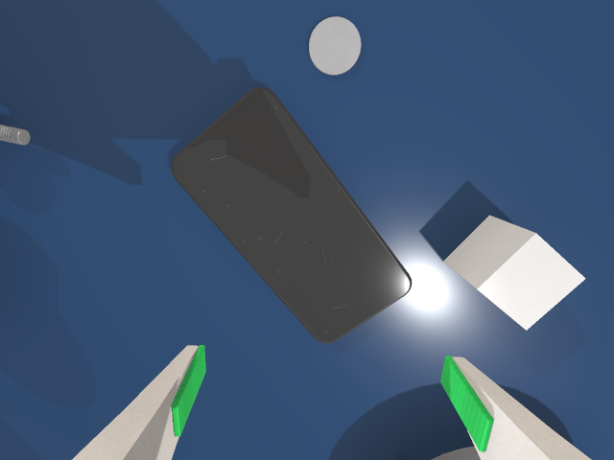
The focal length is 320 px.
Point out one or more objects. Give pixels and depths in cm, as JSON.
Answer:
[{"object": "coin", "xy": [334, 45], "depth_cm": 15.9}, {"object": "block", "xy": [514, 269], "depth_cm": 15.9}, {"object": "phone", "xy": [291, 217], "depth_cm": 17.5}]

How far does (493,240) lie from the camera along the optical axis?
0.569 feet

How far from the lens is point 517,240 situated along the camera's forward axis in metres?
0.160

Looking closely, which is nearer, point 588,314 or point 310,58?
point 310,58

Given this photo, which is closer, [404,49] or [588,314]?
[404,49]

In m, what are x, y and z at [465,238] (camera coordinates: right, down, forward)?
(0.091, 0.005, 0.192)

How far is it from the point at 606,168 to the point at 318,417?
0.228 metres

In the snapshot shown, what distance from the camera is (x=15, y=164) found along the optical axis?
0.550 ft

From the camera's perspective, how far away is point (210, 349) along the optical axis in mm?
205

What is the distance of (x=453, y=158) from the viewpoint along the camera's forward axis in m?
0.179

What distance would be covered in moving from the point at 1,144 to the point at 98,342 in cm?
12.7

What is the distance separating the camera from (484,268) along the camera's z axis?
0.166 m

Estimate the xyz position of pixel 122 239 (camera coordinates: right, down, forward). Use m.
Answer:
(-0.108, 0.005, 0.182)

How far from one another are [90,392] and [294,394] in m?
0.137

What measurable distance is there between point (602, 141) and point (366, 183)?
127mm

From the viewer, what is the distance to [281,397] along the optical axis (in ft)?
0.713

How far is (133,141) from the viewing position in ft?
0.551
